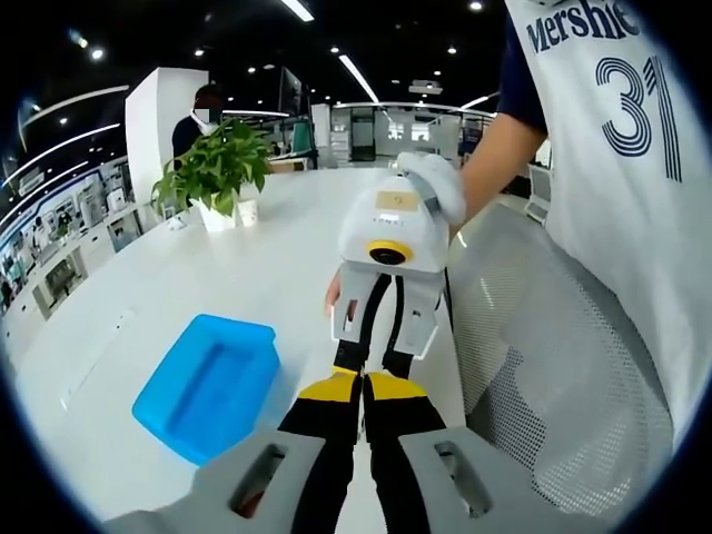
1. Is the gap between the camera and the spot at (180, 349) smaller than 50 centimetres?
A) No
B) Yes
B) Yes
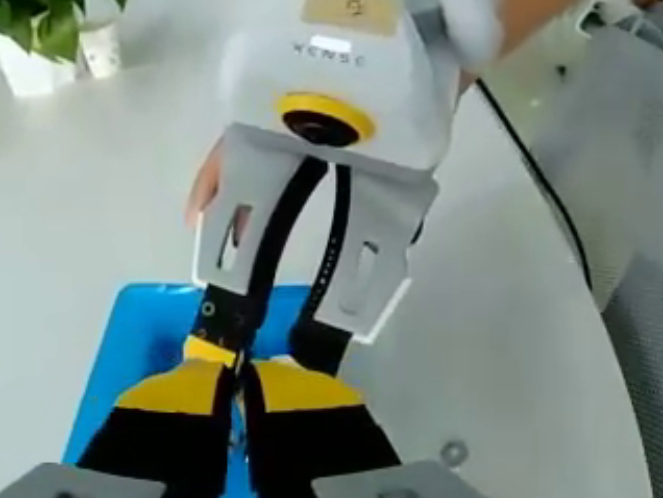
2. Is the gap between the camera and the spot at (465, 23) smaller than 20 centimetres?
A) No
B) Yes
B) Yes
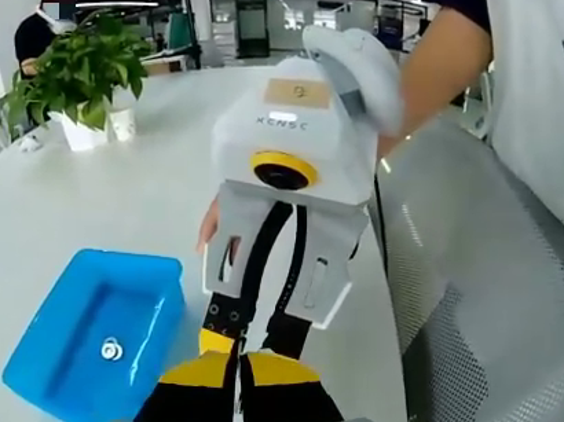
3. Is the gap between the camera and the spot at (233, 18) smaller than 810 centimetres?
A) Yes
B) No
A) Yes
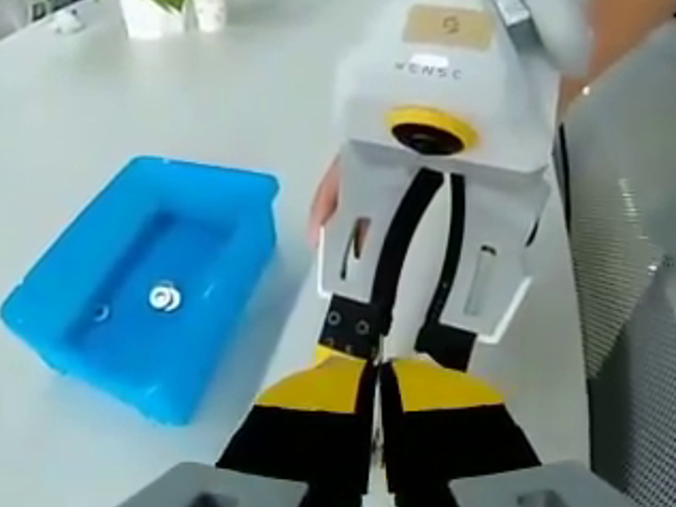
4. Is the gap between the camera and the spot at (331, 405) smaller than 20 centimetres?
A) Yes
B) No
A) Yes
